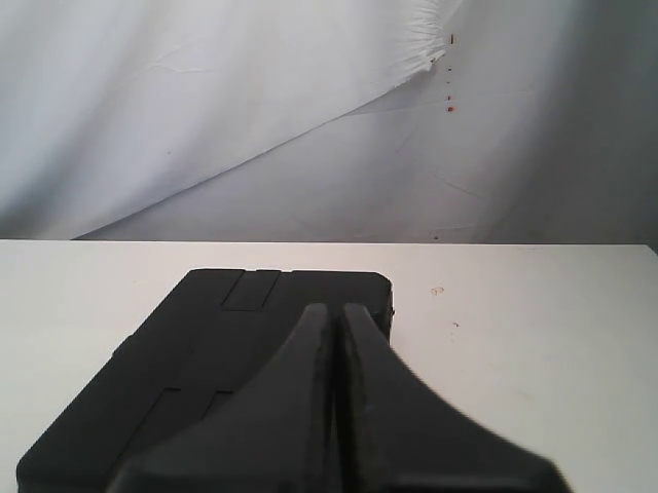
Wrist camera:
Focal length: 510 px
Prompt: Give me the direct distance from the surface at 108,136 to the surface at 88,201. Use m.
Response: 0.153 meters

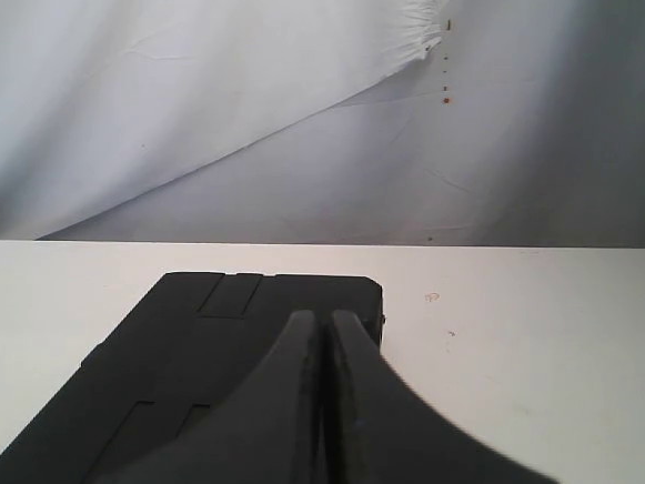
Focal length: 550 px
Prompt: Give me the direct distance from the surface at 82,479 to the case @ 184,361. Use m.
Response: 0.111 meters

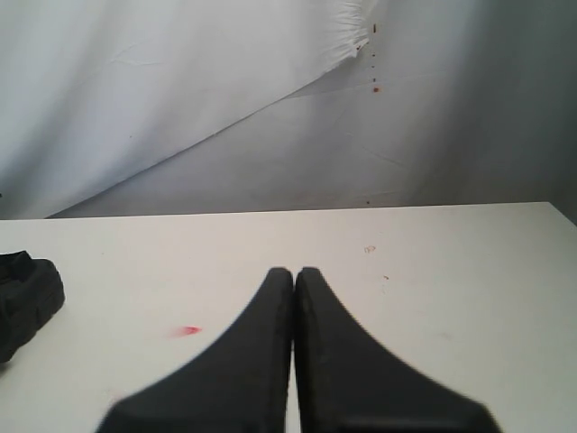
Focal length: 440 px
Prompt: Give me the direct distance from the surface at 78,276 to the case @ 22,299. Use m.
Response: 0.143 meters

